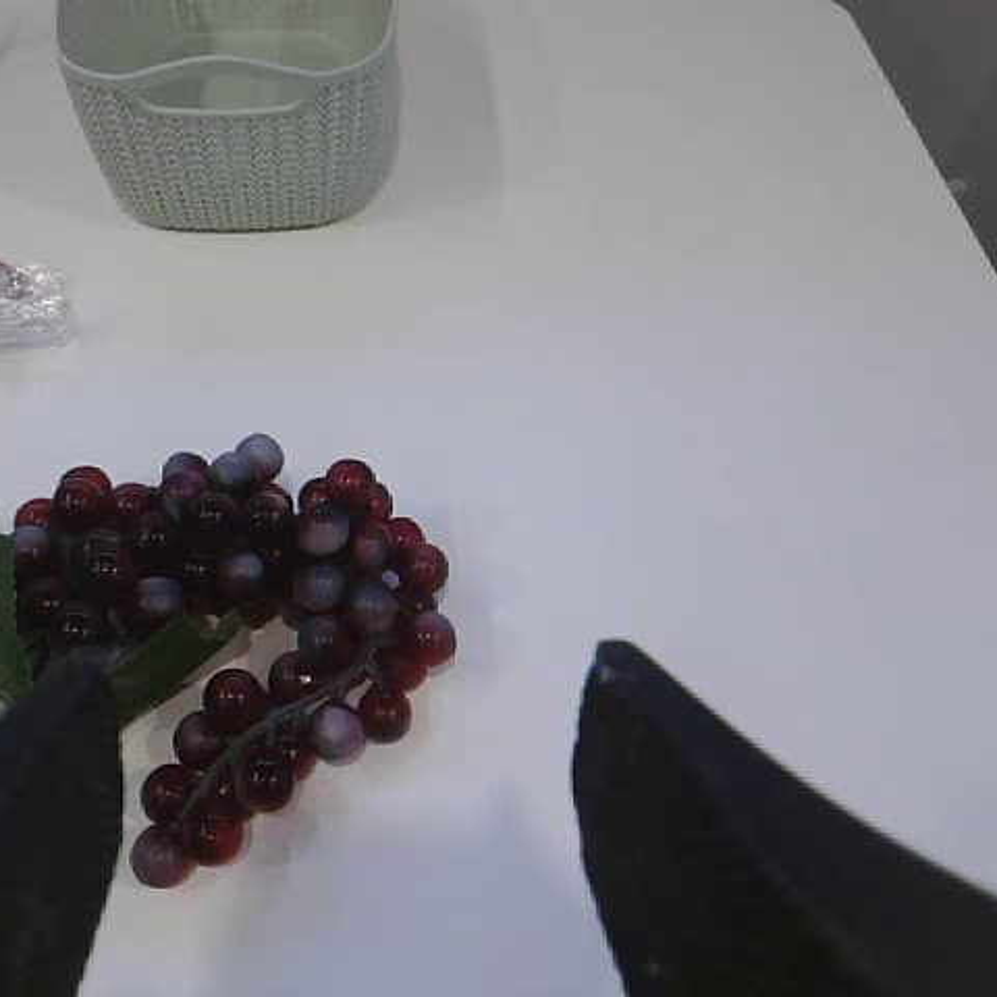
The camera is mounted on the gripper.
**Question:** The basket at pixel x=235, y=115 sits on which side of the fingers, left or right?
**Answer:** Left, judging by the image.

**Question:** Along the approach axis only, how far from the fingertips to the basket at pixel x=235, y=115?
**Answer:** The basket at pixel x=235, y=115: 36.3 centimeters.

